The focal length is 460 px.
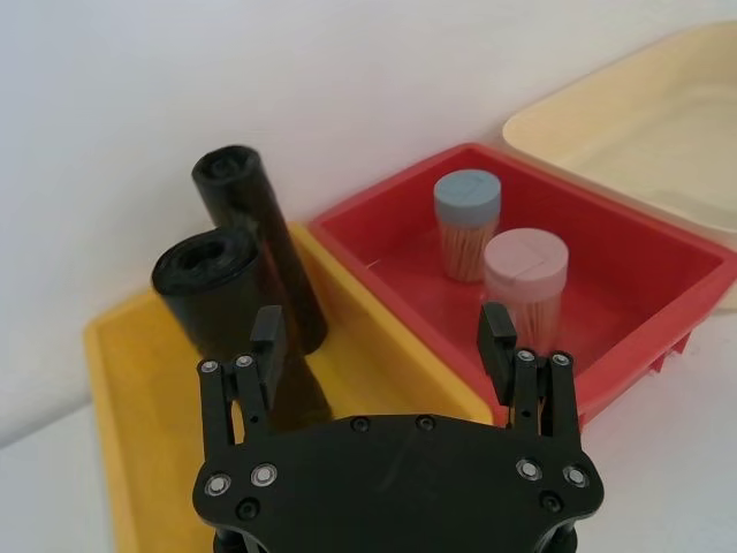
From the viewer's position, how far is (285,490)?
0.340ft

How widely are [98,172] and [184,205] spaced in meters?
0.062

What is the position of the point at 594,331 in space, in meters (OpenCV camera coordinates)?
(0.167, 0.039, 0.330)

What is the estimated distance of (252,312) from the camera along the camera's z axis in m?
0.208

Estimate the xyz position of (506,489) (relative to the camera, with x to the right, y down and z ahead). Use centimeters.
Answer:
(3.1, 4.8, 10.2)

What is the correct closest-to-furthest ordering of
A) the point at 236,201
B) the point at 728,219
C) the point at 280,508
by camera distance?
the point at 280,508 < the point at 236,201 < the point at 728,219

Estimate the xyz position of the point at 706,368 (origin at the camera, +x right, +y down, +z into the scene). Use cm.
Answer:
(22.5, 6.0, 29.7)

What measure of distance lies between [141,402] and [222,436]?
24.4 centimetres

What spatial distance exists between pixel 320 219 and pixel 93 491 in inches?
10.59

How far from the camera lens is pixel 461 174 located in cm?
36.4

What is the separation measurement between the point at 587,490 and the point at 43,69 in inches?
13.35

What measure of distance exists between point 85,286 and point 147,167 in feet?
0.354

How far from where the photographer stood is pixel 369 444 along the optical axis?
0.114m

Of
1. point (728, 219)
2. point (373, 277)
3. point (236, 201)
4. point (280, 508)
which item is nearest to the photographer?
point (280, 508)

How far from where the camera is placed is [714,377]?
291 millimetres

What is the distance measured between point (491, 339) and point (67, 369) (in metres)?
0.371

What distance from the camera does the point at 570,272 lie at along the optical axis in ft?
1.210

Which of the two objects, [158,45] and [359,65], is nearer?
[158,45]

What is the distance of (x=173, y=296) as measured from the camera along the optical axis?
19.3 cm

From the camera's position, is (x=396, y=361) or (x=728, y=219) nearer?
(x=396, y=361)

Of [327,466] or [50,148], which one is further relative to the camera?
[50,148]

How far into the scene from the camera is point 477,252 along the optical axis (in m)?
0.366

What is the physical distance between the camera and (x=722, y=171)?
1.506 ft
